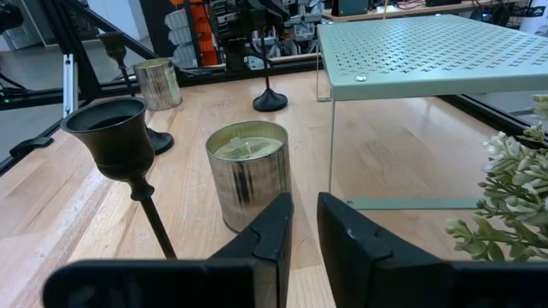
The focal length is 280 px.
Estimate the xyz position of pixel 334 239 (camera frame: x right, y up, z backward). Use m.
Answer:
(0.017, -0.025, -0.081)

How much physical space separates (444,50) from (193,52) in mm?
2569

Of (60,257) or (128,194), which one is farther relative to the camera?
(128,194)

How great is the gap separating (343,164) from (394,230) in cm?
11.8

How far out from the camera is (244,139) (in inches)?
10.80

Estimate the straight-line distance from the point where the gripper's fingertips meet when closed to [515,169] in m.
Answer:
0.100

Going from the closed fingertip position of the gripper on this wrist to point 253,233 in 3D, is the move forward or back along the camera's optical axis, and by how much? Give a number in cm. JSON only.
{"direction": "back", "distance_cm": 3.9}

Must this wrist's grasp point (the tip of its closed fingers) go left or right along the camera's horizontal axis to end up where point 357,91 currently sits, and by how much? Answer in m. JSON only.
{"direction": "right", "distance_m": 0.053}

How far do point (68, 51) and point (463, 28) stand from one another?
758 millimetres

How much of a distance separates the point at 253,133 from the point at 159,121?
32.9 cm

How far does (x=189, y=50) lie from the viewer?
2.509 meters

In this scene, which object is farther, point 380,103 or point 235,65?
point 235,65

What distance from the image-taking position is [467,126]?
41.5cm

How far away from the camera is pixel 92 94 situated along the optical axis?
2.194 feet

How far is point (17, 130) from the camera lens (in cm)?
55.0

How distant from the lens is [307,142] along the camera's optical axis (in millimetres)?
413

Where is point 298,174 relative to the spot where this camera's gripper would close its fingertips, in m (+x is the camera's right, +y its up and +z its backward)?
(0.018, -0.007, -0.240)

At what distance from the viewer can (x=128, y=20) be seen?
3.605 m

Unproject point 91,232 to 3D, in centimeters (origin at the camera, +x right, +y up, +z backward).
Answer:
(-20.0, -8.4, -29.7)

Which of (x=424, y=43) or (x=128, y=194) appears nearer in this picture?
(x=424, y=43)

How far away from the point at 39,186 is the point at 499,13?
3.234 meters

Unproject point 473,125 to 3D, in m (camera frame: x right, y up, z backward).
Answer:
(0.301, 0.045, -0.416)

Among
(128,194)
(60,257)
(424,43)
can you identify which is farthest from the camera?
(128,194)

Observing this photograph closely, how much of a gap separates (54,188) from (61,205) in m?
0.051

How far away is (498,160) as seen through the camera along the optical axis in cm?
12.9

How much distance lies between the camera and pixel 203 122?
50.5 centimetres

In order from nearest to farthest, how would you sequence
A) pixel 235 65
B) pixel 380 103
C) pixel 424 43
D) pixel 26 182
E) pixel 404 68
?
pixel 404 68, pixel 424 43, pixel 26 182, pixel 380 103, pixel 235 65
